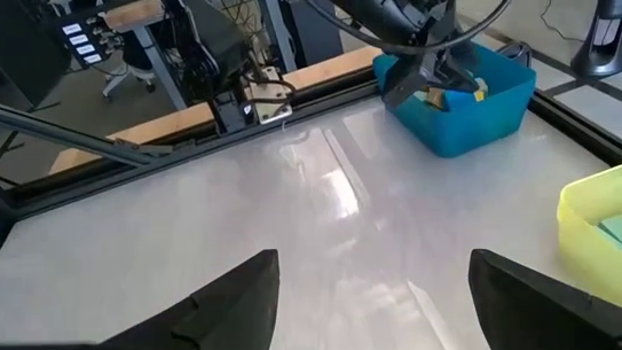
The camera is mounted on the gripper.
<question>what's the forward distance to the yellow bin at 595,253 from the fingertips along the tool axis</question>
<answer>0.136 m</answer>
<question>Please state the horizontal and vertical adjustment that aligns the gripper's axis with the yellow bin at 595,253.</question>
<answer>right by 0.174 m and down by 0.066 m</answer>
